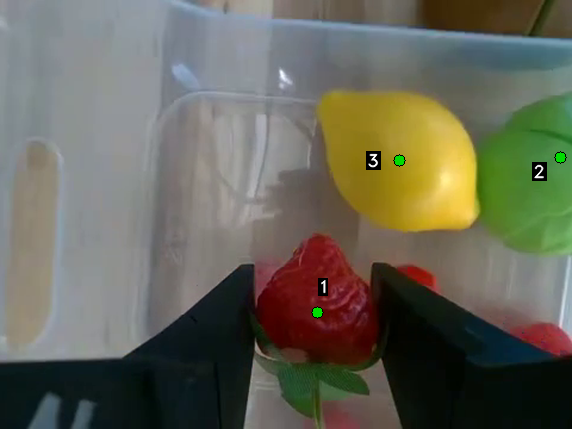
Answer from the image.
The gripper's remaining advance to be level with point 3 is 0.8 inches.
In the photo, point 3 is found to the right of the gripper.
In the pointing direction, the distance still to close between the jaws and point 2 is 0.6 inches.
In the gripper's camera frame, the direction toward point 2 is up.
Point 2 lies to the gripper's right.
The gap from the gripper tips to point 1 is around 0.9 inches.
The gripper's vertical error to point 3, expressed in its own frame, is 1.2 inches up.
